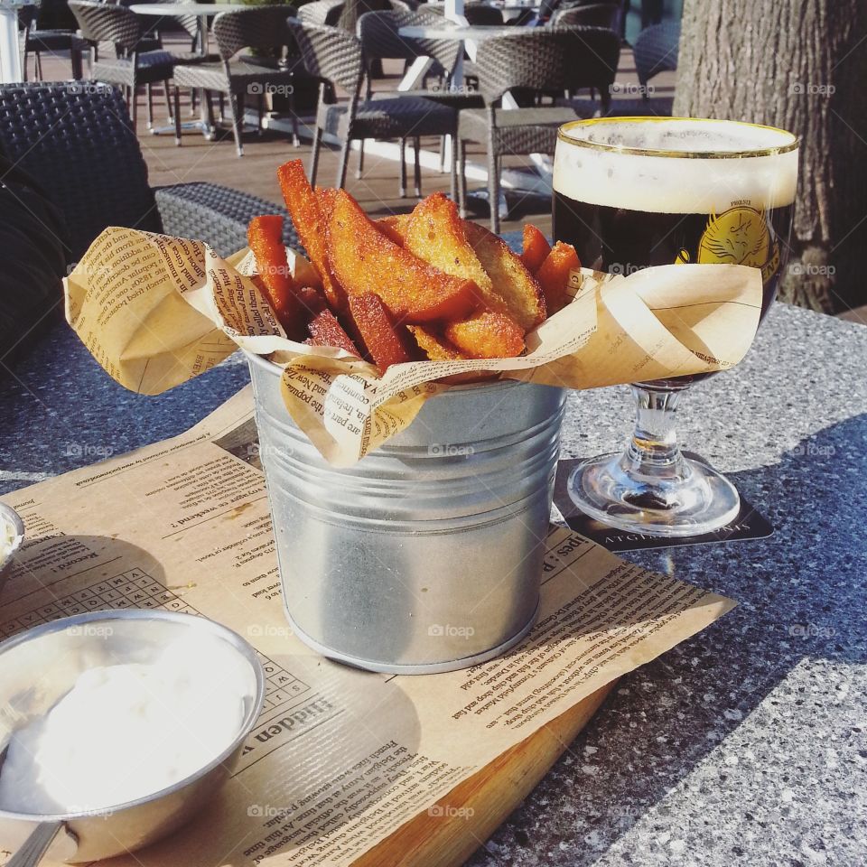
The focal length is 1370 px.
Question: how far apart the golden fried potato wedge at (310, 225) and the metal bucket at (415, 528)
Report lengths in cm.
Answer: Approximately 11.2 cm.

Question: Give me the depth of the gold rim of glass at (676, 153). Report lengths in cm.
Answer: Approximately 52.2 cm.

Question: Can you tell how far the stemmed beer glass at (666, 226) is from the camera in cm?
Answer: Approximately 54.0 cm.

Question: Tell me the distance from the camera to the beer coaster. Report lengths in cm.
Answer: Approximately 55.6 cm.

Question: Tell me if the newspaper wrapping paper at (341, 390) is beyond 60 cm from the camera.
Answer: No.

